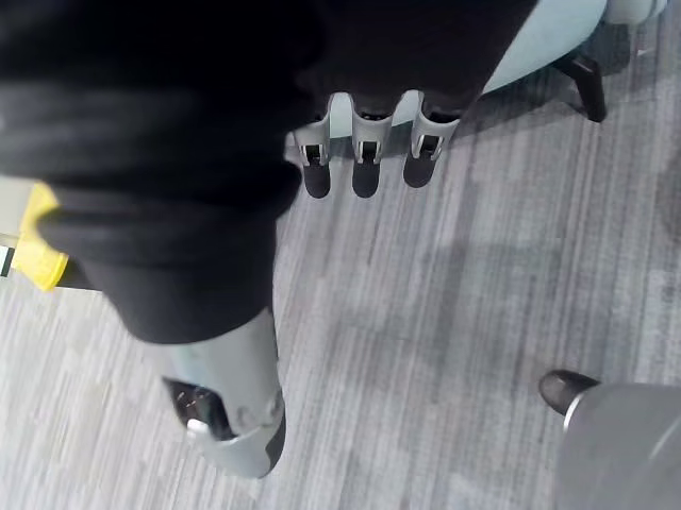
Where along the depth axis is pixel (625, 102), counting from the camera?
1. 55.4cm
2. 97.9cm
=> 1.
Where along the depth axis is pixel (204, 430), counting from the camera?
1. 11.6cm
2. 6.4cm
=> 2.
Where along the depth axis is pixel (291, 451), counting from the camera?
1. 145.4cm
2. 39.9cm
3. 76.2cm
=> 3.
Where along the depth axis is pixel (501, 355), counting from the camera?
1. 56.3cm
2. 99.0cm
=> 1.
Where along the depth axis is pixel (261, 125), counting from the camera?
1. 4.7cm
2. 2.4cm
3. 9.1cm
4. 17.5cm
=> 1.
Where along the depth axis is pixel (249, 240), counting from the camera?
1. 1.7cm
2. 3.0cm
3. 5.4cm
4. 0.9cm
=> 3.
